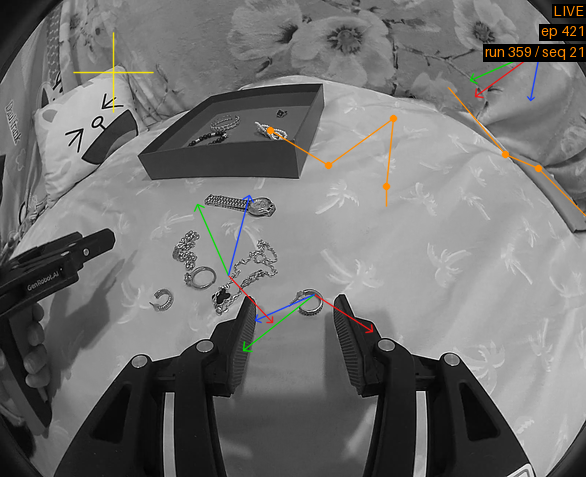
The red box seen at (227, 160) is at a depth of 9 inches.
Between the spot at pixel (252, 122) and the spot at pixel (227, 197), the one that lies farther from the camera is the spot at pixel (252, 122).
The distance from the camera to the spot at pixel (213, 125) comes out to 15 inches.
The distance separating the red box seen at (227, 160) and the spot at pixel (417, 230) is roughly 8 inches.
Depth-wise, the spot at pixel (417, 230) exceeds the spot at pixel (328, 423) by 3 inches.
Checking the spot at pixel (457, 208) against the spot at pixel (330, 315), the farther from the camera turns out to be the spot at pixel (457, 208).
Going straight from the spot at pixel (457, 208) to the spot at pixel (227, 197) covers 10 inches.
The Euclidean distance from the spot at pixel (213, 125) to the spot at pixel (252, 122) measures 3 inches.
